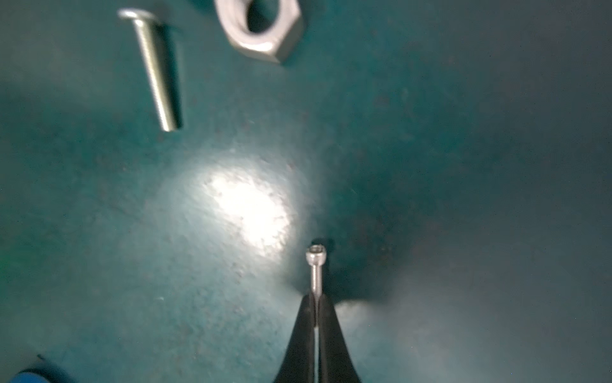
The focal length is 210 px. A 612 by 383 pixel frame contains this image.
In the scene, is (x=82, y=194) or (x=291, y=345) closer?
(x=291, y=345)

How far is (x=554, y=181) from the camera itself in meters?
0.08

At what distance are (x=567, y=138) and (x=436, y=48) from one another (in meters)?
0.05

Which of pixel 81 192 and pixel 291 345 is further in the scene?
pixel 81 192

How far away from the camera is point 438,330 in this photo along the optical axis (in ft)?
0.31

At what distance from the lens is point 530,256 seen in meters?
0.08

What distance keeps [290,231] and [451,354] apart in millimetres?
90

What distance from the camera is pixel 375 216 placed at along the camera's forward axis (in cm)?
8.8

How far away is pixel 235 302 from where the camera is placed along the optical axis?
4.21 inches

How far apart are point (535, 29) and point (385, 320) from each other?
11.5 cm

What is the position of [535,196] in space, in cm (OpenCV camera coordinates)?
(8.1, 0.4, 7.8)

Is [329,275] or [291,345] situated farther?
[329,275]

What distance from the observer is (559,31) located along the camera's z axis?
0.218ft

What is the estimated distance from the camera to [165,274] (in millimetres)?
108

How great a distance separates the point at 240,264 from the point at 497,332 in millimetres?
116

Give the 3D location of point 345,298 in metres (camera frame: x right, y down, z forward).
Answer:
(0.015, 0.049, 0.098)

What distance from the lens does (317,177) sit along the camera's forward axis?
87mm
